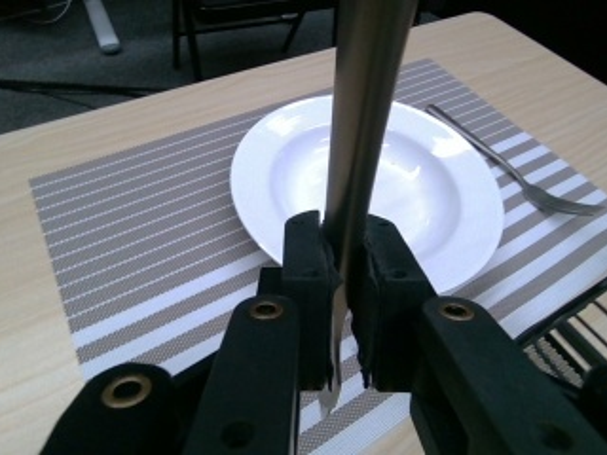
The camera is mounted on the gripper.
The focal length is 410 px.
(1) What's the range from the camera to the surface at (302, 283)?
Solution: 7.7 cm
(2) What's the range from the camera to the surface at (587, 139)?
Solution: 43.2 cm
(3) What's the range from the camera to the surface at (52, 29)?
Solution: 156.0 cm
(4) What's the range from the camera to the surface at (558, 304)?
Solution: 30.8 cm
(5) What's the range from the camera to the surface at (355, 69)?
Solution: 6.1 cm
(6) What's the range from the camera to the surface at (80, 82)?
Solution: 138.7 cm
